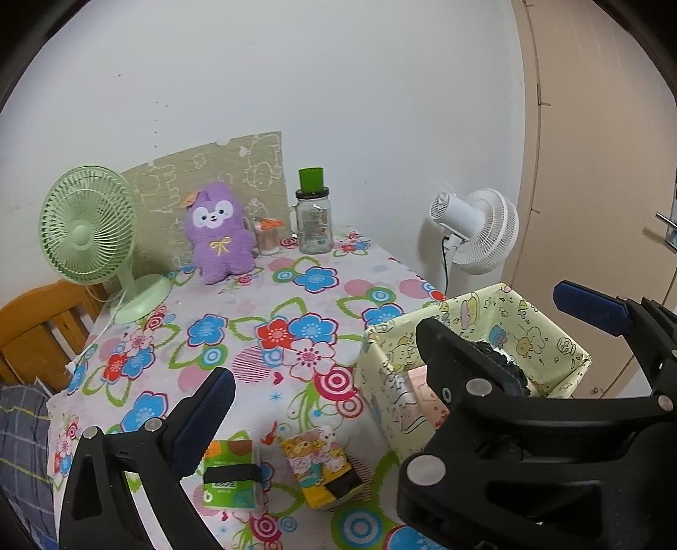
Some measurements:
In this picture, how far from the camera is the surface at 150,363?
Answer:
~315 mm
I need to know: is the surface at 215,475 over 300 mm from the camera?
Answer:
no
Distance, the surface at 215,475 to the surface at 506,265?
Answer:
~1396 mm
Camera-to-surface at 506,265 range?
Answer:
~1138 mm
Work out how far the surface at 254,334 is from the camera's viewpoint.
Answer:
~368 mm
